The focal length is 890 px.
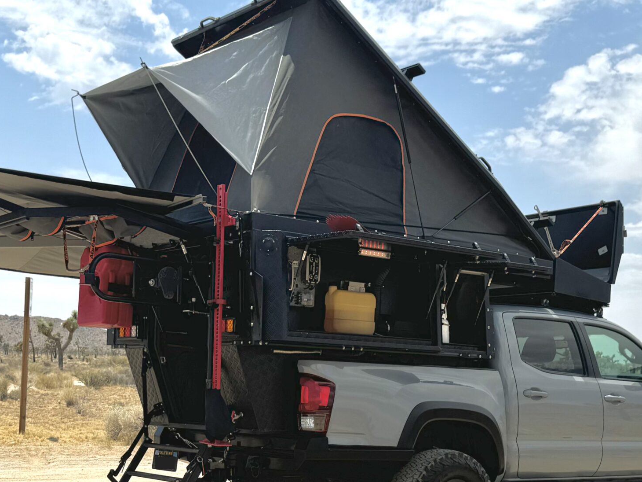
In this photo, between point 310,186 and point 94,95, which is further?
point 94,95

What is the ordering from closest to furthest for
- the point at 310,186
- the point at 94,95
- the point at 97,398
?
the point at 310,186, the point at 94,95, the point at 97,398

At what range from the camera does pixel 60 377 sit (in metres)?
27.7

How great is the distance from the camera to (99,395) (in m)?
24.8

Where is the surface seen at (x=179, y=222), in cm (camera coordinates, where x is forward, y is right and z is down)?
(678, -108, -14)

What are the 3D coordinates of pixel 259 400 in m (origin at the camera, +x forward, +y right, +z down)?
(6.27, -0.44, 1.13)

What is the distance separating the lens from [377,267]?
689 centimetres

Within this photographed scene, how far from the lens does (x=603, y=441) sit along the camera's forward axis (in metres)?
7.79

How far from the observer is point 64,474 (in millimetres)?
12384

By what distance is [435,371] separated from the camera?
6832 millimetres

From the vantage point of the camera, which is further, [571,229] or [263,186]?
[571,229]

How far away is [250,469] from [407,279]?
6.30ft

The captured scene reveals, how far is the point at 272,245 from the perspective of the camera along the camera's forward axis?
247 inches

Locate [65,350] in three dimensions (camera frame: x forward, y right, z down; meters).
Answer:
(65.05, -18.92, 8.09)

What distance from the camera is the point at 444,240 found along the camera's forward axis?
7.98 meters

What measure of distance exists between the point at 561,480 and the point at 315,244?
308cm

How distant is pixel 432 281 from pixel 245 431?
187 centimetres

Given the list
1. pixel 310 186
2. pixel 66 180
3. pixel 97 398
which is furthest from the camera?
pixel 97 398

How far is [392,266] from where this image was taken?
274 inches

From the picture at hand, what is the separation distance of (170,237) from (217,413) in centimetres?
147

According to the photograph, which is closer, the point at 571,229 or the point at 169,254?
the point at 169,254

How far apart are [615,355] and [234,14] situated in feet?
15.4

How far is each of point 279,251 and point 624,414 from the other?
12.2 ft
